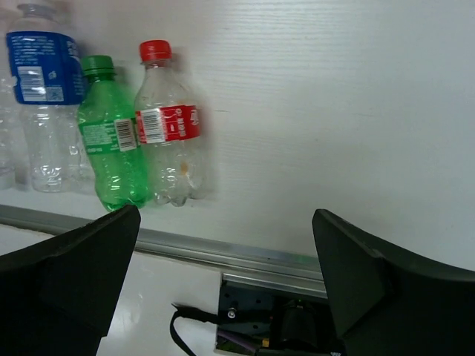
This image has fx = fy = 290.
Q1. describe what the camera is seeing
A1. A few plastic bottles lie side by side at the upper left of a pale surface, with open gripper fingers and some electronics with a black cable at the bottom.

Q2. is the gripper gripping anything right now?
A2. No, the fingers are apart with nothing held between them.

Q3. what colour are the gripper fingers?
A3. Black

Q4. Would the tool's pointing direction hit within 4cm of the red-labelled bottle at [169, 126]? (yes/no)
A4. no

